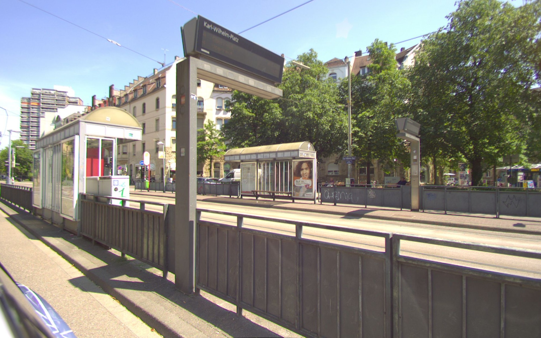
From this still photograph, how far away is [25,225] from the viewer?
811 cm

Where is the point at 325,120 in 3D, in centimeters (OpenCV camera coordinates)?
(488, -381, 2305)

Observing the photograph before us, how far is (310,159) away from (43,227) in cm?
1022

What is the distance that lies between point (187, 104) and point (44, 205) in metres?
8.21

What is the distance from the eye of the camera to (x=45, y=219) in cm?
839

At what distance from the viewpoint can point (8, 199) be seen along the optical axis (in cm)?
1465

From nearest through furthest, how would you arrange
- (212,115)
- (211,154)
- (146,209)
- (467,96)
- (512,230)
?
1. (512,230)
2. (146,209)
3. (467,96)
4. (211,154)
5. (212,115)

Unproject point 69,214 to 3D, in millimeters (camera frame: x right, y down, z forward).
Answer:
(-4510, 1040, 6438)

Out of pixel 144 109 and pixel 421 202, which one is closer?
pixel 421 202

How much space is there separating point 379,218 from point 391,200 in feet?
6.54

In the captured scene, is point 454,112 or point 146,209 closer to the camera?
point 146,209

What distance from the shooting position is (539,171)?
117 feet

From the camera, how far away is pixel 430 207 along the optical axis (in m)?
10.1

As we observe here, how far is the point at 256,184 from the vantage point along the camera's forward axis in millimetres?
15951

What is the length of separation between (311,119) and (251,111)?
8992 millimetres

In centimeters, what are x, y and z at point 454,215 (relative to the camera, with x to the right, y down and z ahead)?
(626, 153, 938)

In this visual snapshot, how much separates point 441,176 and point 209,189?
37296 millimetres

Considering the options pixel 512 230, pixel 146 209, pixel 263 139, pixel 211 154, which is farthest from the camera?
pixel 211 154

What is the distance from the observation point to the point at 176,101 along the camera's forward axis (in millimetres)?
3316

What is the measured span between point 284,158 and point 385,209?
481 cm

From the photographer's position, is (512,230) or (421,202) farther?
(421,202)

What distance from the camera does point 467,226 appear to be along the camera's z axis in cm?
781

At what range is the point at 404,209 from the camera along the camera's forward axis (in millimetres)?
11027
